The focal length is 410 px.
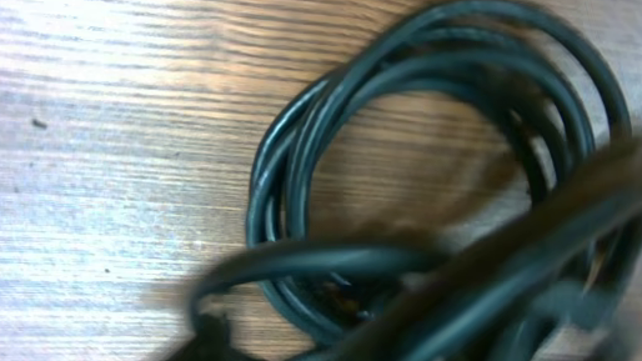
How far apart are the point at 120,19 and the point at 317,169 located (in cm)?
7.3

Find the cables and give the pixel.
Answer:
[271, 205]

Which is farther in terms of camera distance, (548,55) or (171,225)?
(171,225)

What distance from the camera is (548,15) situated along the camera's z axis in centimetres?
11.9

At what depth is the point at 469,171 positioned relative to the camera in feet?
0.46

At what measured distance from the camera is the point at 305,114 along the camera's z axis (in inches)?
4.73

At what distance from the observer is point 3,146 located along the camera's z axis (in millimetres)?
133

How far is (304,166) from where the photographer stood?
0.12m

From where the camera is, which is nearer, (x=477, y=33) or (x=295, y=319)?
(x=477, y=33)

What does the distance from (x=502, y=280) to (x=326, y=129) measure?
0.06m

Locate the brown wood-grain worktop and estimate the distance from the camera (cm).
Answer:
(93, 149), 13.5 cm

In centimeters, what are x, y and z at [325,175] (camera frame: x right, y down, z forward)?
(0.2, -0.2, 14.0)

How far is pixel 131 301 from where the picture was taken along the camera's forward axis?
0.16 meters

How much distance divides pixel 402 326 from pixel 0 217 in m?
0.14

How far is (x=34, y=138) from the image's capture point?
13.3cm

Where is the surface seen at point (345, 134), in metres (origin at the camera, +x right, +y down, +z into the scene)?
(0.008, -0.015, 0.135)

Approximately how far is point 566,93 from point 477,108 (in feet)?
0.09

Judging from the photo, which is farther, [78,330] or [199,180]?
[78,330]

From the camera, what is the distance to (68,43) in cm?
12.2
